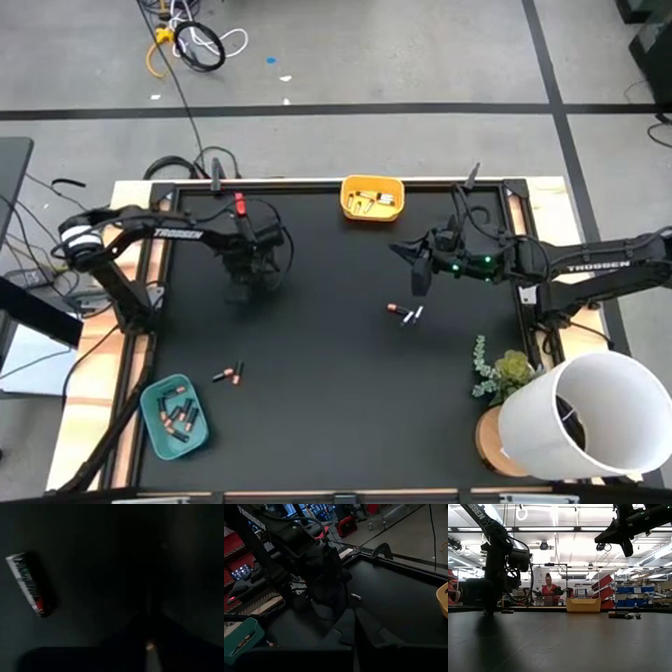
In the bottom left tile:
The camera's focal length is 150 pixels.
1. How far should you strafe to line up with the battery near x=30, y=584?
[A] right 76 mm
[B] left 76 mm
[B] left 76 mm
